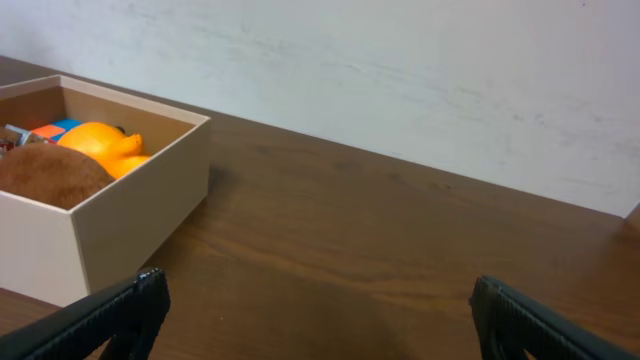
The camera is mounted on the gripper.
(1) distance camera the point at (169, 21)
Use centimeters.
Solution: That's 56.3 centimeters.
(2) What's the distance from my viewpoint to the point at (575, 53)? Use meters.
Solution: About 0.509 meters from the camera.
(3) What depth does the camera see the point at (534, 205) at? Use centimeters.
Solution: About 58.8 centimeters from the camera.
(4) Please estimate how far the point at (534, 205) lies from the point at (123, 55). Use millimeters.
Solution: My estimate is 811 millimeters.
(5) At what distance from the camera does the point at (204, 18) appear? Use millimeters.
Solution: Its depth is about 553 millimeters.
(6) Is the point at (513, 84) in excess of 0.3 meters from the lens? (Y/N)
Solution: Y.
